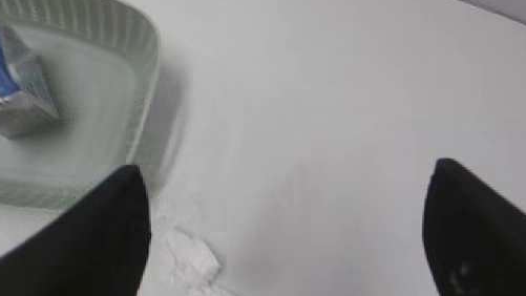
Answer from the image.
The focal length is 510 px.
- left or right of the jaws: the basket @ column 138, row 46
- Left
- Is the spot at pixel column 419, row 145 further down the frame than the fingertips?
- No
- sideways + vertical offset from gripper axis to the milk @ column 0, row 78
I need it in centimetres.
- Left: 17.3 cm, then down: 4.8 cm
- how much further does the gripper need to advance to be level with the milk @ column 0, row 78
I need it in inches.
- 7.8 in
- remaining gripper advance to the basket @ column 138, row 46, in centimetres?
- 28.3 cm
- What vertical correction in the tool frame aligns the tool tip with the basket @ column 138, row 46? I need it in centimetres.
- Down: 5.8 cm
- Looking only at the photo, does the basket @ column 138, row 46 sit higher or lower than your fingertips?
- Higher
